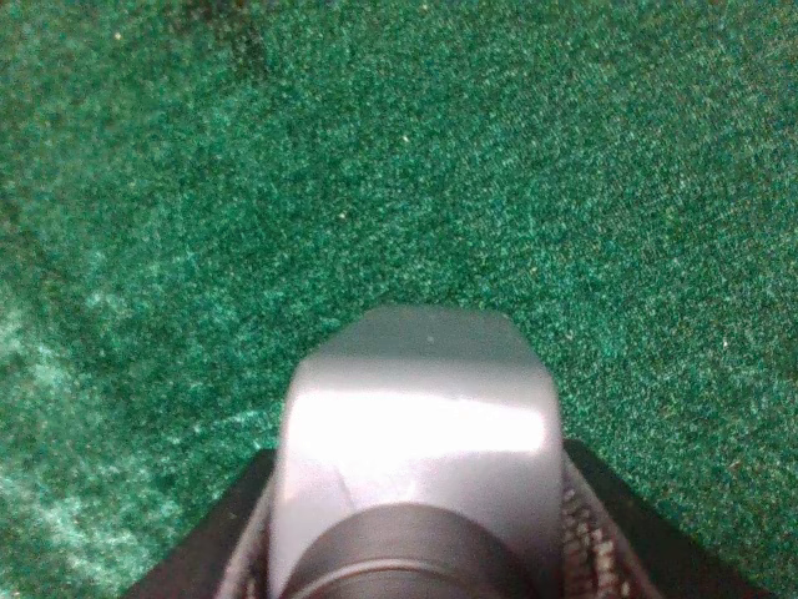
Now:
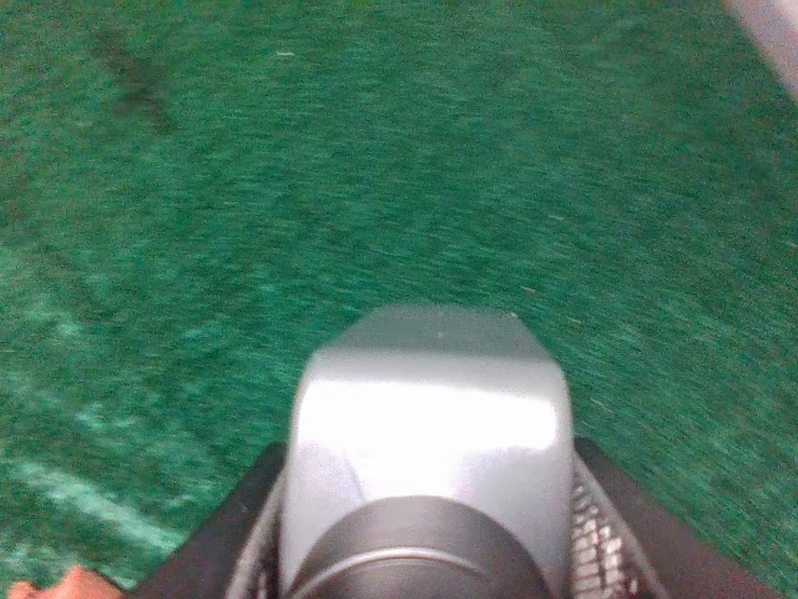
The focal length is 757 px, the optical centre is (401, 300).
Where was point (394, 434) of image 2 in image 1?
moved
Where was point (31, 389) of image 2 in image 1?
out of view
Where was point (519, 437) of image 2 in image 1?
moved
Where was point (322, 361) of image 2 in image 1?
moved
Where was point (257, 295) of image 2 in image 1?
hidden
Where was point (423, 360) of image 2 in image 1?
moved
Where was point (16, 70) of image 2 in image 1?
out of view
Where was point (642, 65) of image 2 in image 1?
out of view
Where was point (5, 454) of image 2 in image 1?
out of view
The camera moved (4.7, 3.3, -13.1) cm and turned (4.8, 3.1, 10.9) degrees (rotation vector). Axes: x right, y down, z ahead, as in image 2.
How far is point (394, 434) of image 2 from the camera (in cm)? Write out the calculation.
Match in image 1: it moved, so can't triangulate
Estimated depth: about 9.6 cm
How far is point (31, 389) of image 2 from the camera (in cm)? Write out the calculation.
Match in image 1: out of view, so can't triangulate
Estimated depth: about 31.0 cm
